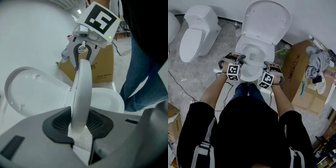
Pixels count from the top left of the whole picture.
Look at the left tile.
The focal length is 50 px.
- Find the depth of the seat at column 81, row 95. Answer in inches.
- about 2.8 in
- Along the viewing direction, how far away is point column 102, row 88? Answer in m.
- about 0.445 m
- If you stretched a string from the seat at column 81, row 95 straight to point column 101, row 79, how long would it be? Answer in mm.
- about 862 mm
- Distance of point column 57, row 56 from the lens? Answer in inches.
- about 28.0 in
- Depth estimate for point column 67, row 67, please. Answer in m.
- about 0.723 m
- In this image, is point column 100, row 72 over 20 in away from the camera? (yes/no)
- yes
